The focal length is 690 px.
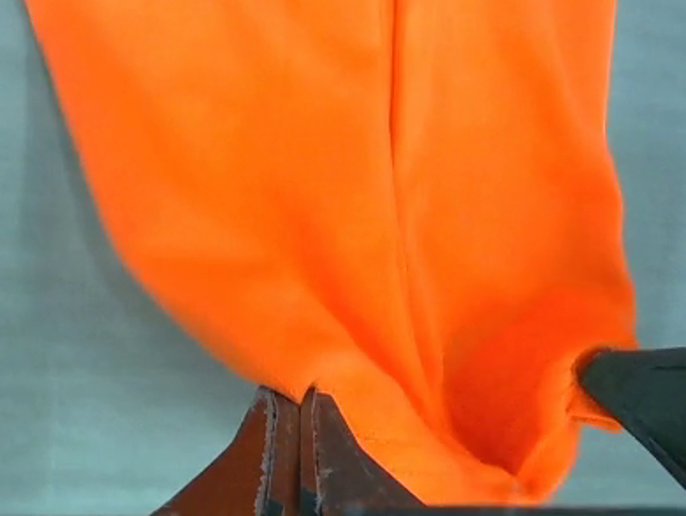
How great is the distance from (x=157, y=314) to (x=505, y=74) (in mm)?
155

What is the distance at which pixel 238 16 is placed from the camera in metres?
0.225

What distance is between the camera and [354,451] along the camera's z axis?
10.5 centimetres

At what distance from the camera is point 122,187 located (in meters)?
0.208

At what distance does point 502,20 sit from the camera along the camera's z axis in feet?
0.872

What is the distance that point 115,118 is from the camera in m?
0.209

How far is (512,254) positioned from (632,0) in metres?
0.120

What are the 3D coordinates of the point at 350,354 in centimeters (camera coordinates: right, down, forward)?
(0.2, 3.1, 22.0)

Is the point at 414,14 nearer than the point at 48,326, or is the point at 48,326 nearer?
the point at 48,326

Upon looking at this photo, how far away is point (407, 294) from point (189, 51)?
0.106m

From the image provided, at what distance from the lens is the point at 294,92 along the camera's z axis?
23.0 cm

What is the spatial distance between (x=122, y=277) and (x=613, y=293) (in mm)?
186

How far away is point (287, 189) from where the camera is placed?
0.744 feet

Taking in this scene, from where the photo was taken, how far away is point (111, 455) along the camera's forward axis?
216 millimetres

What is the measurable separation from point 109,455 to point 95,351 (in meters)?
0.034

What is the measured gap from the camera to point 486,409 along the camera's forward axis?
239mm

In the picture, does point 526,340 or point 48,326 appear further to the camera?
point 526,340

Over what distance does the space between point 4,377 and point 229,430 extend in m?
0.074

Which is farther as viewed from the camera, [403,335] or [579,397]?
[403,335]

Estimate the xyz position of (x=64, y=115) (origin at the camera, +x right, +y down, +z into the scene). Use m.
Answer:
(-0.084, -0.043, 0.210)

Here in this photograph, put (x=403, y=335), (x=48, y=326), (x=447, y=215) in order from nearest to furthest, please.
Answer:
1. (x=48, y=326)
2. (x=403, y=335)
3. (x=447, y=215)

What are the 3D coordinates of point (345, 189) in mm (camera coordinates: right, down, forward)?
(1, -22, 231)

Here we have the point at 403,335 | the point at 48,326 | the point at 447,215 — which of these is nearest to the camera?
the point at 48,326
